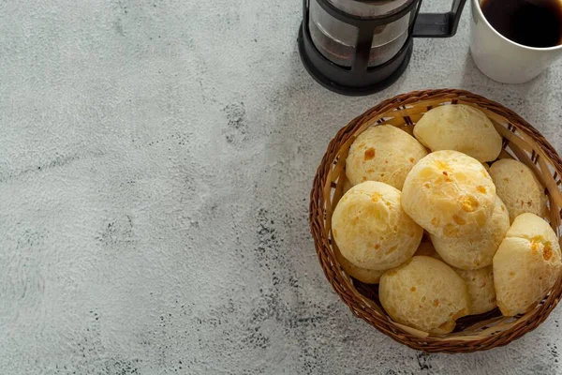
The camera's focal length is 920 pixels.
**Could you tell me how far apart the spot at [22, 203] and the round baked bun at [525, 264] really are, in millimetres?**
About 403 mm, straight-line.

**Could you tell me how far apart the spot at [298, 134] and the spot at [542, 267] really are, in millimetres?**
About 230 mm, straight-line.

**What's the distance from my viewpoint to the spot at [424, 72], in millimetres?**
Approximately 772 mm.

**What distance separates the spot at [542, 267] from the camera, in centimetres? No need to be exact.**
I'd say 63 cm.

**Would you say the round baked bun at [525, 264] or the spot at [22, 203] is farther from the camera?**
The spot at [22, 203] is further.

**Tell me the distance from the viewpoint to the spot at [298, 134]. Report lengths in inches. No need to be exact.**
Somewhere near 30 in.

